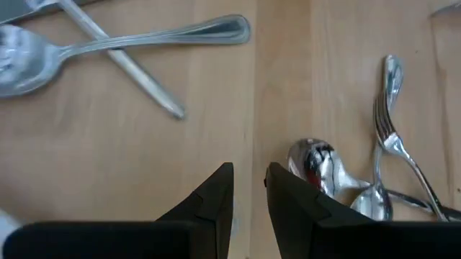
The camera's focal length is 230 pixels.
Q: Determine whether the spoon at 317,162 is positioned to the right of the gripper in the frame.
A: yes
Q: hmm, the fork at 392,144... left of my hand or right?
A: right
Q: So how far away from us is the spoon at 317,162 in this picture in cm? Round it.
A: ~15 cm
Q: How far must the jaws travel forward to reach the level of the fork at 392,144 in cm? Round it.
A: ~8 cm
